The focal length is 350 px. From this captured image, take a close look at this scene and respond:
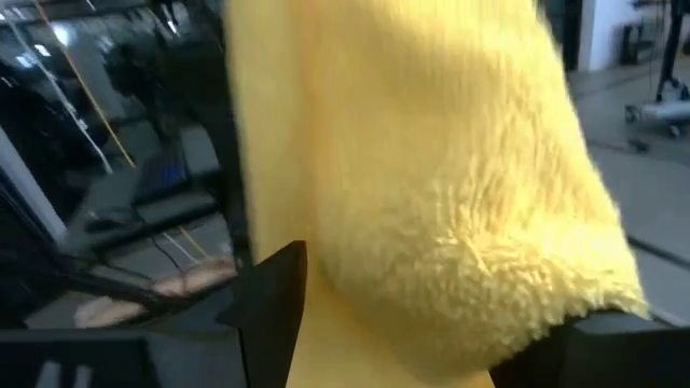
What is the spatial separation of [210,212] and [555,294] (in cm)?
90.6

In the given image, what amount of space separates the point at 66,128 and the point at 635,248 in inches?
132.87

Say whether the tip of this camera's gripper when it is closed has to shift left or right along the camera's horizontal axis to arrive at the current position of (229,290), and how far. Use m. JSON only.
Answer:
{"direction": "left", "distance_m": 0.035}

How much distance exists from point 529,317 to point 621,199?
253.5 cm

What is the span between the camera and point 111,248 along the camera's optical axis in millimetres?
791

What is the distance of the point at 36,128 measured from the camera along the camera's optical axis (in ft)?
7.175

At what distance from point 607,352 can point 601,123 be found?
3686mm

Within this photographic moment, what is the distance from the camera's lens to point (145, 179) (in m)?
1.044

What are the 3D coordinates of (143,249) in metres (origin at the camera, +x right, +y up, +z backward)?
(-0.489, -0.129, -0.825)

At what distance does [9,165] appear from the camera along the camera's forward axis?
1.937m

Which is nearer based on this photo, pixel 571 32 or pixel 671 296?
pixel 671 296

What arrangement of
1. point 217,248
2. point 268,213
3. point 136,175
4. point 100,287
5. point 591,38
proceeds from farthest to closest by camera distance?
point 591,38
point 136,175
point 217,248
point 100,287
point 268,213

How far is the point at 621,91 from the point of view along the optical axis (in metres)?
3.572

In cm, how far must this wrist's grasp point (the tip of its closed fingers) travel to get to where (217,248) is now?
73.4

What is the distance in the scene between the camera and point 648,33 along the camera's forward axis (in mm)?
3926

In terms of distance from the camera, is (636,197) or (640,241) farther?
(636,197)

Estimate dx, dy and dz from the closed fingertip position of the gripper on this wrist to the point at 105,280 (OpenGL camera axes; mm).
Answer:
(-374, -109, -405)

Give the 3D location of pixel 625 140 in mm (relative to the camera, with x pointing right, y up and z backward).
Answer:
(2097, 415, -2624)

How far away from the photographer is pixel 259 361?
6.7cm

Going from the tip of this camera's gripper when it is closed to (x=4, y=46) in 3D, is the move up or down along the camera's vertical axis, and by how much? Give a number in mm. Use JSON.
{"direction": "up", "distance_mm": 888}

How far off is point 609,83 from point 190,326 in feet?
16.223

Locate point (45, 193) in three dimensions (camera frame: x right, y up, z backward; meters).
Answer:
(-1.817, 0.011, -2.066)

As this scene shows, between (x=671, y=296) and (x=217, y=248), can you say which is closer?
(x=217, y=248)

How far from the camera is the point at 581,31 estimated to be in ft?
12.950

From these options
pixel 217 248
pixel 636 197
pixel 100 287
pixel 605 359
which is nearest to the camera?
pixel 605 359

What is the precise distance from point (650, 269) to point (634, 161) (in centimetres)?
118.6

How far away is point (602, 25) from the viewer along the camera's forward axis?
3.827 meters
